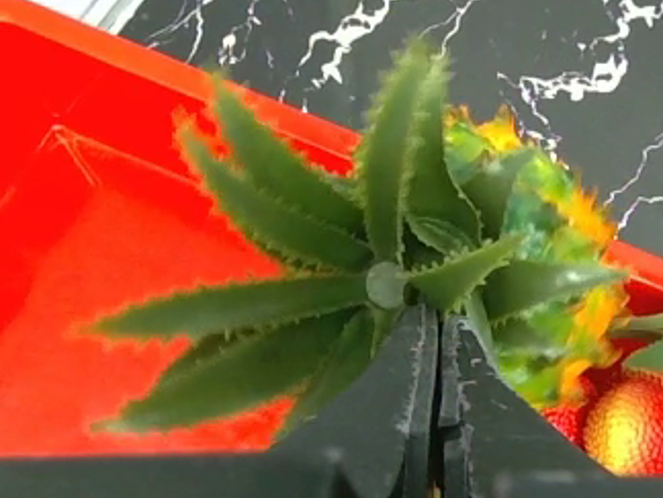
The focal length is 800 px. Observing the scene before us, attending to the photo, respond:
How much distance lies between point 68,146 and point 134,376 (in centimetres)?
12.0

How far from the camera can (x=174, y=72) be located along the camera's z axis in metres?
0.334

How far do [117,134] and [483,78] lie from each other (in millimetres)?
188

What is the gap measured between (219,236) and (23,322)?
0.304ft

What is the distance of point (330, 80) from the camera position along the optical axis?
0.426 m

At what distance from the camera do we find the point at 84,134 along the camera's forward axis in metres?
0.405

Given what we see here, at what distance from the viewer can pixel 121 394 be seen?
0.364 m

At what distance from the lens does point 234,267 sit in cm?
38.6

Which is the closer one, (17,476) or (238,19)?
(17,476)

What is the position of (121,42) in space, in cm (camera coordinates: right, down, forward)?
(-8.5, -8.5, 34.2)

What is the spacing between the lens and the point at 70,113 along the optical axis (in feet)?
1.290

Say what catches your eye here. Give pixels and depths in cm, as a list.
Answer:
- orange fruit (635, 431): 27.2 cm

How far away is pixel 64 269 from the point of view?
38.6cm

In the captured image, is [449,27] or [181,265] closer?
[181,265]

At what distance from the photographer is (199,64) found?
0.431 m

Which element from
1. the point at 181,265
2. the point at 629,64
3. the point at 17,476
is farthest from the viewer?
the point at 629,64

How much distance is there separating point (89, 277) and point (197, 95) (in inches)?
4.27

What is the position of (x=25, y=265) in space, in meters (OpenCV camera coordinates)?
(-0.137, 0.007, 0.387)
